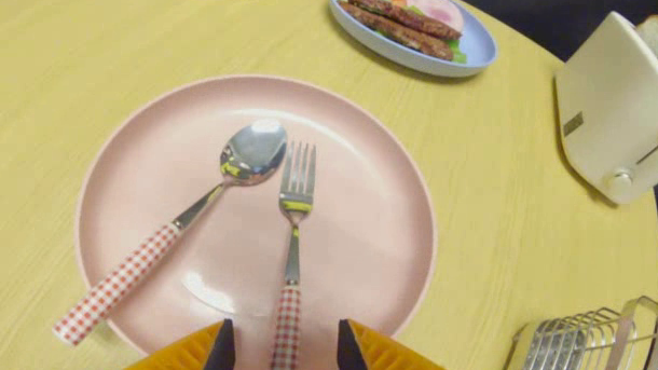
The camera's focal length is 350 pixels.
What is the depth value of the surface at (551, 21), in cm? About 48.3 cm.
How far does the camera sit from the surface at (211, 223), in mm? I'd estimate 183 mm.
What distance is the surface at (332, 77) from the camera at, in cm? Somewhere near 27.8 cm.
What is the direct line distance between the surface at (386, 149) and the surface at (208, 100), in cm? Approximately 11.9 cm.
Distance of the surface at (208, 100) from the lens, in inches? 8.1 in, roughly.
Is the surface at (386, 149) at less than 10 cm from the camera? No.
